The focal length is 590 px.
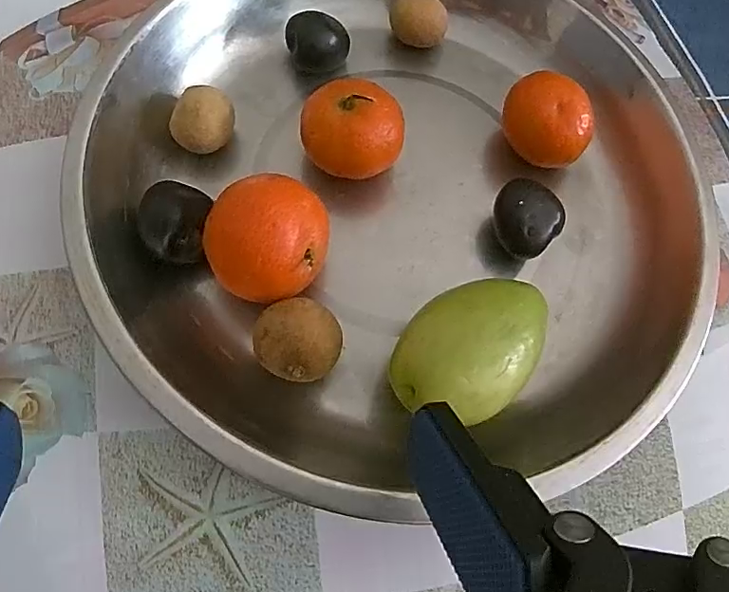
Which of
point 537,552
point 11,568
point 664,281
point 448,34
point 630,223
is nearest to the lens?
point 537,552

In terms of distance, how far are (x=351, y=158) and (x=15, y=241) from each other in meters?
0.13

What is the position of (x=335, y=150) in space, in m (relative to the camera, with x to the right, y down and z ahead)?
(-0.009, -0.049, 0.193)

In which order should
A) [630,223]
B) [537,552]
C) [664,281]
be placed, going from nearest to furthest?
[537,552] < [664,281] < [630,223]

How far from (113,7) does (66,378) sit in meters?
0.18

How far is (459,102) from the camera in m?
0.23

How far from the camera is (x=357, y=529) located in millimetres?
172

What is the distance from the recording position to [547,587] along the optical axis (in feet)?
0.24

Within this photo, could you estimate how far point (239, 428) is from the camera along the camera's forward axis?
153 mm

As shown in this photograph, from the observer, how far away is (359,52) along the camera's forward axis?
0.24 m

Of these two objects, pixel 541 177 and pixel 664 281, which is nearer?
pixel 664 281

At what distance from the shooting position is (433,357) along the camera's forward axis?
0.534ft

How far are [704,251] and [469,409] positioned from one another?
10.7 cm

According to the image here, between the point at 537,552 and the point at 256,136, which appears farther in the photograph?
the point at 256,136

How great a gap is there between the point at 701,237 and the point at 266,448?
0.17 meters

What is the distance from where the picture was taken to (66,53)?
0.23 meters

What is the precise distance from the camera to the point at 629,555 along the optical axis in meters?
0.08

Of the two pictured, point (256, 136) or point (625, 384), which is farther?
point (256, 136)

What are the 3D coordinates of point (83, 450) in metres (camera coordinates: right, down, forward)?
(-0.089, 0.052, 0.169)

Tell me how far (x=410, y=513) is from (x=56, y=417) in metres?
0.12

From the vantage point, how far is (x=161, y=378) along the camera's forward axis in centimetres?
14.9

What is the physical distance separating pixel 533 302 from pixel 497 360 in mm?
24

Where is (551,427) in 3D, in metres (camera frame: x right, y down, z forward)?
(0.061, 0.042, 0.178)
